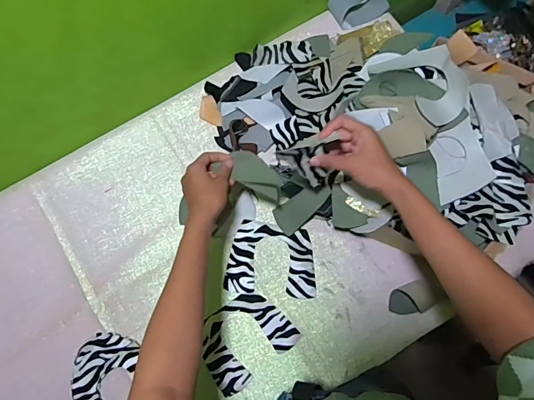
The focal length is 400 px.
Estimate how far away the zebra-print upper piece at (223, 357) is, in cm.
65.9
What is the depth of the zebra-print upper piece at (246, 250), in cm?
69.1
